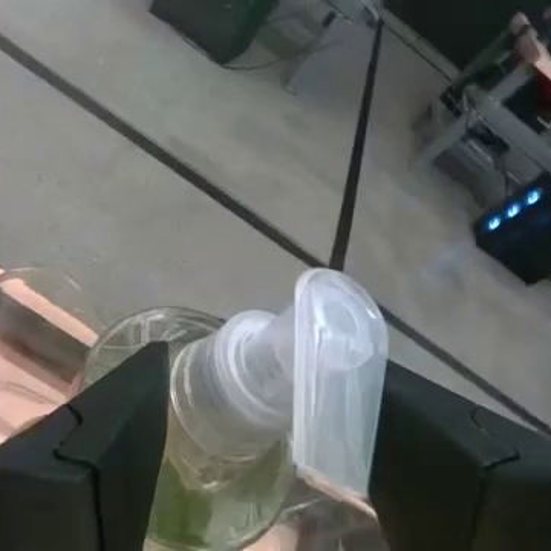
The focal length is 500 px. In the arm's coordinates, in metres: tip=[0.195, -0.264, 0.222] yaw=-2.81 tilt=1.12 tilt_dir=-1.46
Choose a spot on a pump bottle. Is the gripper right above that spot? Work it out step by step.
Pump bottle: pixel (238, 444)
Spot straight below the gripper: (255, 360)
Offset right in the image ≈ -0.004 m
Offset up in the image ≈ -0.019 m
Image right, in the arm's axes = (cos(yaw), sin(yaw)) = (cos(-2.81), sin(-2.81)) = (-0.946, -0.326)
Image up, in the arm's axes = (-sin(yaw), cos(yaw)) = (0.326, -0.946)
Move = offset right × image right + offset up × image up = -0.004 × (-0.946, -0.326) + (-0.019) × (0.326, -0.946) = (-0.002, 0.019) m
Target = tip + move = (0.195, -0.264) + (-0.002, 0.019) = (0.193, -0.245) m
Distance to move = √((-0.002)² + 0.019²) = 0.019 m
Lined up (within 0.02 m)? 0.019 < 0.02, so yes
